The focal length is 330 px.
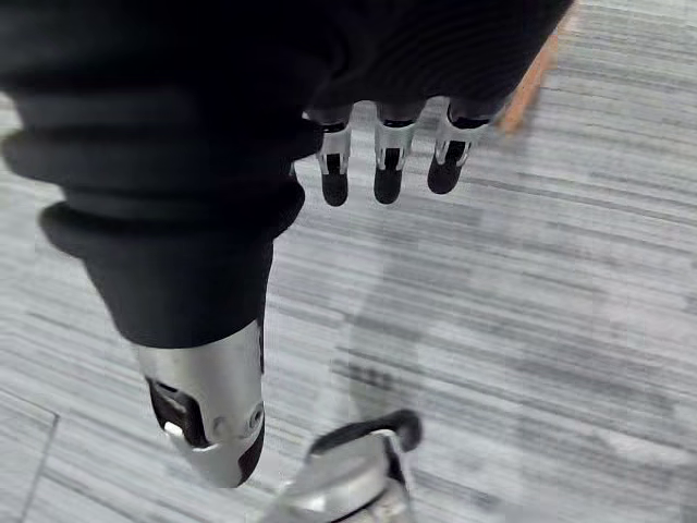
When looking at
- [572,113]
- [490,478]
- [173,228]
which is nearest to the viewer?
[173,228]

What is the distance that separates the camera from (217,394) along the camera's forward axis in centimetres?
6.7

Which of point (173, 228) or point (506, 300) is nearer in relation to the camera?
point (173, 228)

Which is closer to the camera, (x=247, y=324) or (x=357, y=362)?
(x=247, y=324)

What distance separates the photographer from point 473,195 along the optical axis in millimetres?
590

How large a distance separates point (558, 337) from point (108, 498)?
794 mm

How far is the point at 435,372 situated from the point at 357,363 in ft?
0.413

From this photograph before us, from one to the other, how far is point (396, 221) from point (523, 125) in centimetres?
29.4

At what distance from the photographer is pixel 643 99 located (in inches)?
22.88

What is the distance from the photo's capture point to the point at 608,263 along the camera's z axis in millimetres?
533

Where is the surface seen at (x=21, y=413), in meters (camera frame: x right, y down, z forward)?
(-0.603, 0.265, 0.614)

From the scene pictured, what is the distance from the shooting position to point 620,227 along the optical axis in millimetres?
542

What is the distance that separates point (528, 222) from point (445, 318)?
0.724 ft

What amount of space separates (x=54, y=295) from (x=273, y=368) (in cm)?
49.0

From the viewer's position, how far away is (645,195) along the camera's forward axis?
0.548 m

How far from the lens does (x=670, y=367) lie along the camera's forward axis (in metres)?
0.487

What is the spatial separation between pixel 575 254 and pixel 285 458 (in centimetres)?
58.2

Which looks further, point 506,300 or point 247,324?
point 506,300

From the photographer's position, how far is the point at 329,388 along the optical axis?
1.801ft

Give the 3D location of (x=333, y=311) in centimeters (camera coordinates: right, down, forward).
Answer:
(-0.9, 6.5, 57.6)

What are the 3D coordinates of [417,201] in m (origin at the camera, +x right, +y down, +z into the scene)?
(0.143, -0.134, 0.600)

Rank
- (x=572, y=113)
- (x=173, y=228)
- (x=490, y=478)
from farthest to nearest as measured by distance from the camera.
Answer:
(x=572, y=113), (x=490, y=478), (x=173, y=228)

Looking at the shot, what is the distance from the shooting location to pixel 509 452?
1.603 ft
